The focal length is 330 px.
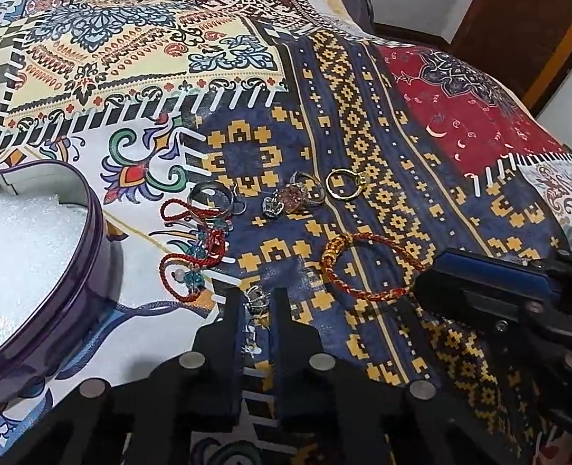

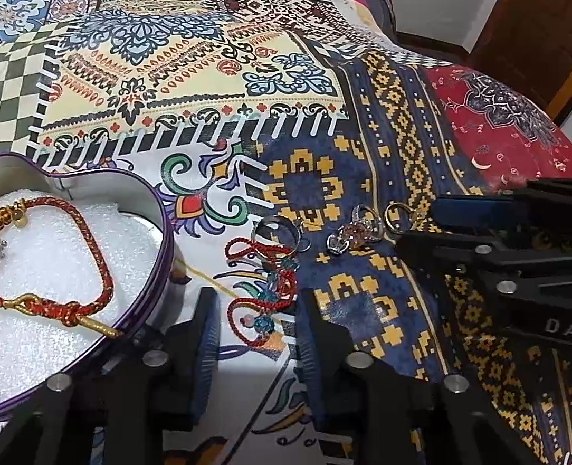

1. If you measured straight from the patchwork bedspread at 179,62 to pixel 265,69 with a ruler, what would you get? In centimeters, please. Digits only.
5.1
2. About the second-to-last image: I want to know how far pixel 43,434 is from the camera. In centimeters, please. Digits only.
4.6
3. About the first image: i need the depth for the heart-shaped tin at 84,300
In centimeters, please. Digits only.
9.5
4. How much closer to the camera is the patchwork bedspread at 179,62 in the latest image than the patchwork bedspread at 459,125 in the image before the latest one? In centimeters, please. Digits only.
3.4
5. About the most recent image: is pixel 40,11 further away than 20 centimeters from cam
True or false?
True
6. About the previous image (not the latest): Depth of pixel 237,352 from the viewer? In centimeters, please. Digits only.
8.6
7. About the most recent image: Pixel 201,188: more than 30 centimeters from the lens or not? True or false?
False
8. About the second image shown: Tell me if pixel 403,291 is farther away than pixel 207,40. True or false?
False
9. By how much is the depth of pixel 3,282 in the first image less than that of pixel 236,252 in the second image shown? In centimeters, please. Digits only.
6.0
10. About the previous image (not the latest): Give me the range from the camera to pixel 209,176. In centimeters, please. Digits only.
15.5
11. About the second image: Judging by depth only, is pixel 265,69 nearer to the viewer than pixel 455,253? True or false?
False
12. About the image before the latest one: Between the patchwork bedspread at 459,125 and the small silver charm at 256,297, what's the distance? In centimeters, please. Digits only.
17.6
